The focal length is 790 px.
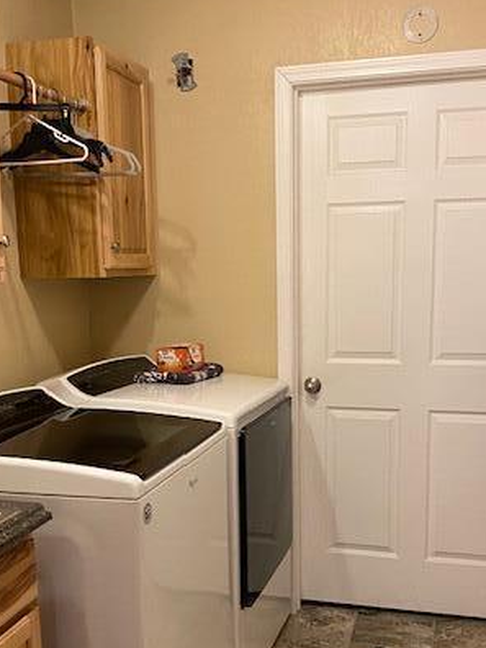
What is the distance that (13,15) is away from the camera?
269 cm

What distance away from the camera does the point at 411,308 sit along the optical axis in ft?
9.68

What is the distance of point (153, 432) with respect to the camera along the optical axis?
207 centimetres

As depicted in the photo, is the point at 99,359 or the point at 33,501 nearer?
the point at 33,501

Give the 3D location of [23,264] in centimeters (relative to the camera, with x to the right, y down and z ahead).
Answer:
(-73, -20, 267)

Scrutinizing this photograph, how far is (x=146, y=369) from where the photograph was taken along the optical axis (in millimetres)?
3013

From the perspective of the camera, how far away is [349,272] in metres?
3.01

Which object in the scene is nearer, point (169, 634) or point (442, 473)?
point (169, 634)

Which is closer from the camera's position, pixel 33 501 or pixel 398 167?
pixel 33 501

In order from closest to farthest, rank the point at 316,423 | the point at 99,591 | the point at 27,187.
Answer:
the point at 99,591 → the point at 27,187 → the point at 316,423

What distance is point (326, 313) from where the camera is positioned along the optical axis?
3.05 metres

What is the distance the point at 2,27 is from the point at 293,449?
5.84 ft

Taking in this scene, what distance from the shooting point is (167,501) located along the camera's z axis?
1.80 meters

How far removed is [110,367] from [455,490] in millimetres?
1386

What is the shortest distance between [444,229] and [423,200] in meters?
0.13

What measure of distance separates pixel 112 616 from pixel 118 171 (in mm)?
1527

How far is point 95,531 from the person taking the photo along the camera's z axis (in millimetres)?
1676

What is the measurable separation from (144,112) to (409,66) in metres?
0.96

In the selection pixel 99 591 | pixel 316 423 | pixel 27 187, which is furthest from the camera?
pixel 316 423

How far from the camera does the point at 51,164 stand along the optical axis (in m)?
2.39

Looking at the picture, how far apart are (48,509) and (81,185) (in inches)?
48.7

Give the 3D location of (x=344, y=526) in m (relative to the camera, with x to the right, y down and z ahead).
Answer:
(0.41, 0.81, 3.09)

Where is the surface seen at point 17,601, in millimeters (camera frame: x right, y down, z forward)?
(-447, 548, 1517)
